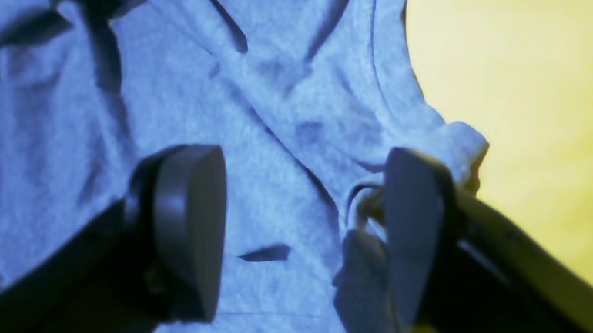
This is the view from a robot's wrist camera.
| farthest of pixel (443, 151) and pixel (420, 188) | pixel (443, 151) |
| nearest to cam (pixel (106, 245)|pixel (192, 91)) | pixel (106, 245) |
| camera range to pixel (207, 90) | 27.6 cm |
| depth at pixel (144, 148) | 29.1 cm |
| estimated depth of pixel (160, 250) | 8.6 cm |
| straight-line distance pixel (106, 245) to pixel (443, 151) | 16.3 cm |
